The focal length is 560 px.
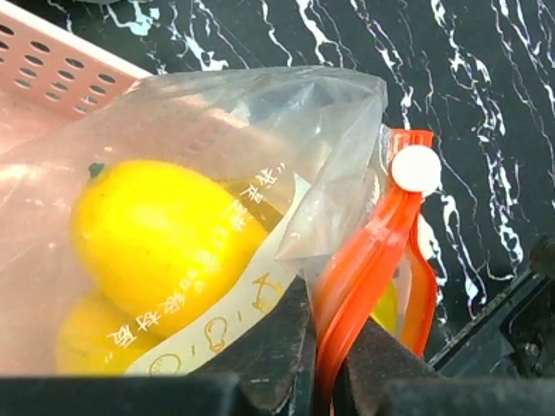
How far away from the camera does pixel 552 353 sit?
1.698ft

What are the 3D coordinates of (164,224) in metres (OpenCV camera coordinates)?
(-0.035, 0.005, 0.180)

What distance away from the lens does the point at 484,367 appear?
474mm

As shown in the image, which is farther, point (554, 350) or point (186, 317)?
point (554, 350)

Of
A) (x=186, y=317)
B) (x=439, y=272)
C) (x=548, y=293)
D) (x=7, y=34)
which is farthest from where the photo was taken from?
(x=548, y=293)

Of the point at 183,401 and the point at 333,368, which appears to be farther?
the point at 333,368

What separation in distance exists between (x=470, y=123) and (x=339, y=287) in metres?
0.447

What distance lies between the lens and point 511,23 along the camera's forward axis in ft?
1.836

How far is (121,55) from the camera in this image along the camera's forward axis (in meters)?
0.342

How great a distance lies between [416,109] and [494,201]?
0.123 m

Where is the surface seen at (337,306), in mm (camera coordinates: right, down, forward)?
(12, 19, 107)

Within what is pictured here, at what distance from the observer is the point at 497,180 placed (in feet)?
1.694

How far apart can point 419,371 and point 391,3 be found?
17.52 inches

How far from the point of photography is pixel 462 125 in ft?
1.635

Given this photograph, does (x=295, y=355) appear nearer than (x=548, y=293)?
Yes

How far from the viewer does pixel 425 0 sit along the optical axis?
0.491 meters

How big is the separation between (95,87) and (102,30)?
8.2 cm

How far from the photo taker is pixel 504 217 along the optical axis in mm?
515

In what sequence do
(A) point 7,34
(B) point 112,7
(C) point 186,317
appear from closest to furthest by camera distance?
(C) point 186,317 < (A) point 7,34 < (B) point 112,7

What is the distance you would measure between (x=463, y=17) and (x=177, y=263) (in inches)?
17.62

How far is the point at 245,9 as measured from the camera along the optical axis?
0.391 m

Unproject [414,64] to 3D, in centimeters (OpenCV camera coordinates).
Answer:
(11.9, -12.5, 47.4)

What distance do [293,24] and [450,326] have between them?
10.87 inches
